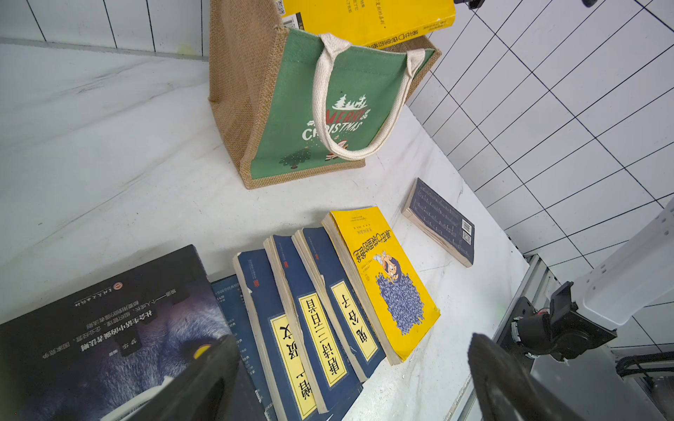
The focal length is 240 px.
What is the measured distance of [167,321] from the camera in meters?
0.211

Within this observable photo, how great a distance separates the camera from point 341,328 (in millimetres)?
277

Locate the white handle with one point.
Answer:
[321,92]

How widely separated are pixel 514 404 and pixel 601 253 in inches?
30.12

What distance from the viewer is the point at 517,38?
59.0 centimetres

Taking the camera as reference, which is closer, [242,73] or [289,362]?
[289,362]

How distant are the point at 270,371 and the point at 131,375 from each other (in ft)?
0.353

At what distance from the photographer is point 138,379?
189 mm

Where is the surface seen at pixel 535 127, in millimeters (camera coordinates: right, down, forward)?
(479, -203, 608)

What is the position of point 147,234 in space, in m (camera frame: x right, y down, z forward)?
(-0.233, 0.025, 0.274)

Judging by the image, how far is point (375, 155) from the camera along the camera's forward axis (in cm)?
55.6

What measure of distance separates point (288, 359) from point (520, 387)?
0.225 meters

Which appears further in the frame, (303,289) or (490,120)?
(490,120)

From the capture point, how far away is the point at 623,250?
33.2 cm

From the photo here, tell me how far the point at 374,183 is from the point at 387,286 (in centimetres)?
22.1

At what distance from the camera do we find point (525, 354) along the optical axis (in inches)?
17.70

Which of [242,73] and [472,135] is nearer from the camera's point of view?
[242,73]

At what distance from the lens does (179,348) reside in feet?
0.674
